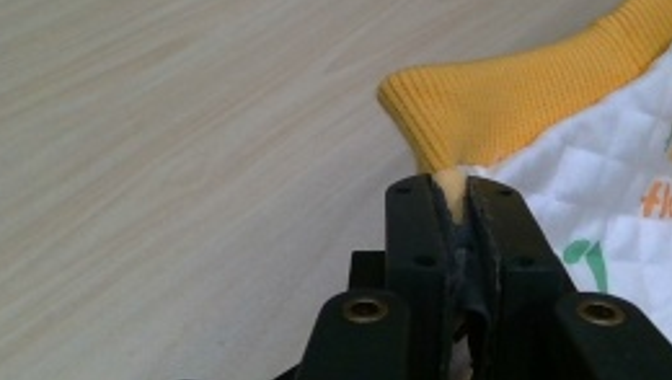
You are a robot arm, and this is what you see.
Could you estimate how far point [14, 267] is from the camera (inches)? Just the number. 8.4
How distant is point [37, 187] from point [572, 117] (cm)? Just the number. 20.3
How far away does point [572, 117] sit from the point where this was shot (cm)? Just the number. 10.6
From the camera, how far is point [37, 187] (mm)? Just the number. 230
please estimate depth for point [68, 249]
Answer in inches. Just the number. 8.5
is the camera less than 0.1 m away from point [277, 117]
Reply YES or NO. NO
